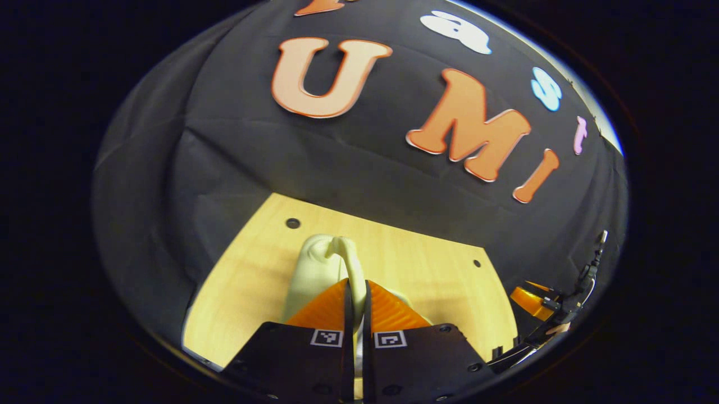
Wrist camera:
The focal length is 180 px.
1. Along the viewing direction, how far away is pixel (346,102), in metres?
0.388
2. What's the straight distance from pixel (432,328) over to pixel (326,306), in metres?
0.067
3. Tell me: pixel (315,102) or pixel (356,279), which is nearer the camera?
pixel (356,279)
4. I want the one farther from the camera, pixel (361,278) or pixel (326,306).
pixel (361,278)
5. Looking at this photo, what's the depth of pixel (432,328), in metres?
0.064
